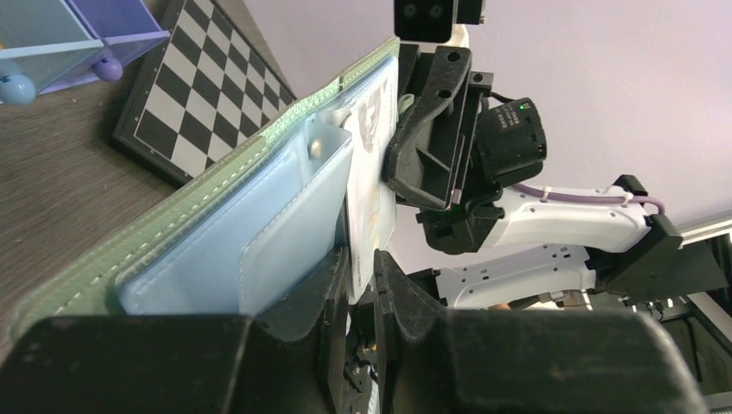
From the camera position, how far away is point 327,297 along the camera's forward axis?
9.0cm

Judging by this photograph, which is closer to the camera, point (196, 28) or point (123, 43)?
point (123, 43)

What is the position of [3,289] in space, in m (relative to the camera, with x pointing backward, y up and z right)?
(-0.208, -0.046, -0.204)

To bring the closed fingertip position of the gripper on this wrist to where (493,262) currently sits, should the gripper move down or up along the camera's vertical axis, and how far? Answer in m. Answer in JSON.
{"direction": "down", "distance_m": 0.057}

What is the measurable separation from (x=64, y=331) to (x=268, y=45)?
2.421 ft

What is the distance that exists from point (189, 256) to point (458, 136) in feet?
0.63

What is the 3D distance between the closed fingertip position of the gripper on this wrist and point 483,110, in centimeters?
21.1

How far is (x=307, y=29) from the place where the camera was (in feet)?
2.19

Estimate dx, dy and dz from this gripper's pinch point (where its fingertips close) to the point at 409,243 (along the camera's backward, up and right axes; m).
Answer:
(-0.721, -0.065, 0.104)

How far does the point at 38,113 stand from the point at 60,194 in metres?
0.06

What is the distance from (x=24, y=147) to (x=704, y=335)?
6002mm

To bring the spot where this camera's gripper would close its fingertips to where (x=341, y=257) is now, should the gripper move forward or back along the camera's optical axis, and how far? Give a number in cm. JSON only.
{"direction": "back", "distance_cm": 2.3}

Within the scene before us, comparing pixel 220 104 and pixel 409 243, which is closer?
pixel 220 104

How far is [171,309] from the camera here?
0.07 meters

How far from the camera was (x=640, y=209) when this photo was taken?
0.40 metres

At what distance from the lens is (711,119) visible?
683mm

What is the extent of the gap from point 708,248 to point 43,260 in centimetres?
115.9

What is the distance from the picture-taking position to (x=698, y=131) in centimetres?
69.4

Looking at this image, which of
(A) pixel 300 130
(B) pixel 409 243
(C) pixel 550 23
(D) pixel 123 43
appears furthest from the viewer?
(B) pixel 409 243

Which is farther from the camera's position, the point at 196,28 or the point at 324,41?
the point at 324,41

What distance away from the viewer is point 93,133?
0.29 m

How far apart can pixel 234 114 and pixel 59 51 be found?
241 millimetres

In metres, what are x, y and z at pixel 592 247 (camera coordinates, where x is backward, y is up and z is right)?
(-0.454, -0.049, 0.277)

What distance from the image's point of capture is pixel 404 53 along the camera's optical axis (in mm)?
235

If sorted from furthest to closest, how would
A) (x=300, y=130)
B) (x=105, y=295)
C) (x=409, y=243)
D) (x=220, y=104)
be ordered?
(x=409, y=243), (x=220, y=104), (x=300, y=130), (x=105, y=295)

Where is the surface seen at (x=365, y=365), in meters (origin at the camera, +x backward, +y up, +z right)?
(-0.544, -0.230, -0.001)

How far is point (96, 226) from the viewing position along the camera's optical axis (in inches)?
10.56
